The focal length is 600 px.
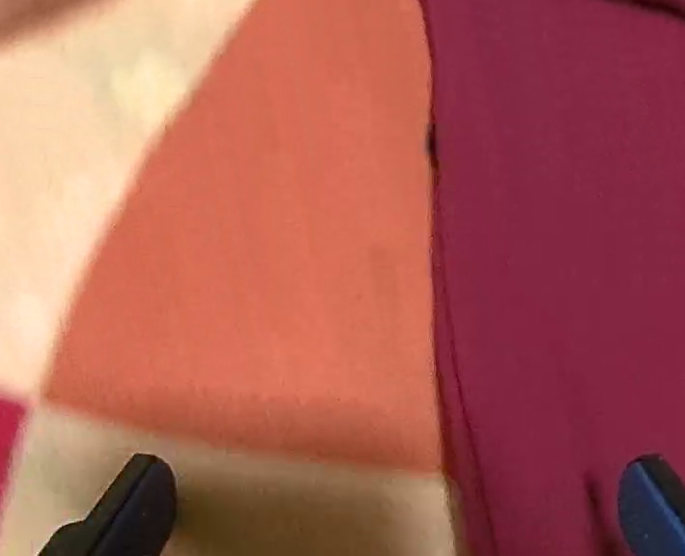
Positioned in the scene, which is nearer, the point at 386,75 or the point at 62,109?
the point at 62,109

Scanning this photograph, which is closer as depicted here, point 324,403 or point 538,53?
point 324,403

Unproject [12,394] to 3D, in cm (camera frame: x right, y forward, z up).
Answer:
(-7.9, 12.3, -2.7)

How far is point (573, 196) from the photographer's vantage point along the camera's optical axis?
0.550ft

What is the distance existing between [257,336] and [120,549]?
6.5 centimetres

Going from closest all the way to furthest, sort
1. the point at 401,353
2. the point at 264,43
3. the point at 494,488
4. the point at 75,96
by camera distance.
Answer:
the point at 494,488
the point at 401,353
the point at 75,96
the point at 264,43

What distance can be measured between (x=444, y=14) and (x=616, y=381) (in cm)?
14.8

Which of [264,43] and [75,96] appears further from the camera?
[264,43]

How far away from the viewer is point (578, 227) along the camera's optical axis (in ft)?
0.531

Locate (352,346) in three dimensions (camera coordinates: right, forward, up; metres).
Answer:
(0.002, 0.144, -0.017)

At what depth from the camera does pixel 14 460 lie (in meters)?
0.116

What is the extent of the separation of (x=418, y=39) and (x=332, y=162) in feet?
0.242

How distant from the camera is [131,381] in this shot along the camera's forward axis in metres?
0.131

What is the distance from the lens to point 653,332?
5.74 inches

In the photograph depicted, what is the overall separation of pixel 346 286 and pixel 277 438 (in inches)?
1.72

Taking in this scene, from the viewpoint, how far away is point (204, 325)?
0.141 metres

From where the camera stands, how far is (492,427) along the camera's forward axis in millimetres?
129

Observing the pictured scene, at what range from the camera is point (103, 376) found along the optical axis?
130mm

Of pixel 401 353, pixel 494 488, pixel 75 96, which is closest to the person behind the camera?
pixel 494 488

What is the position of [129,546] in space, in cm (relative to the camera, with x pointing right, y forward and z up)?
(-3.8, 9.2, -4.6)

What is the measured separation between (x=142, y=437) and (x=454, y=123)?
0.416 ft

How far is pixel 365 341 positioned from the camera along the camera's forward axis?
0.146m

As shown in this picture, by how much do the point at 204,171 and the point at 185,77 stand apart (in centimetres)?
3.9
